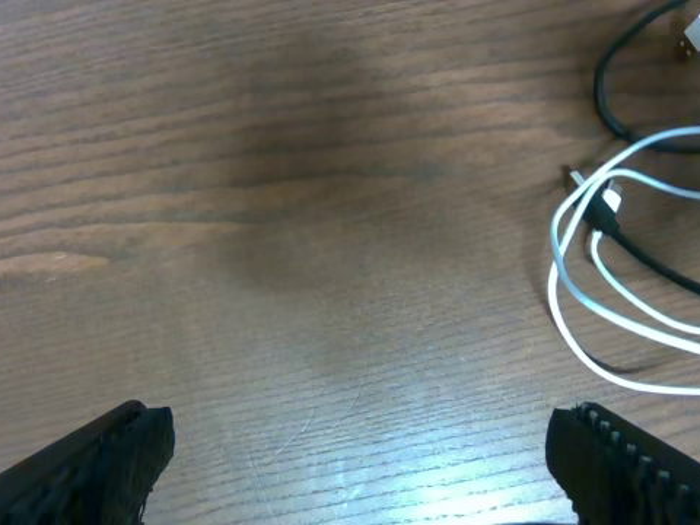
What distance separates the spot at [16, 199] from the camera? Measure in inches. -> About 9.9 inches
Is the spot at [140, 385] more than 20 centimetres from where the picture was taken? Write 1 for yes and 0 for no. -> 1
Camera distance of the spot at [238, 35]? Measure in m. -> About 0.255 metres
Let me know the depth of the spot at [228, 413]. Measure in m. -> About 0.238 metres
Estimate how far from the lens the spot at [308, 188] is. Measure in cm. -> About 24.7 centimetres
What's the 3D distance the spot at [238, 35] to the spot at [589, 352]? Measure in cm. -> About 24.7 centimetres
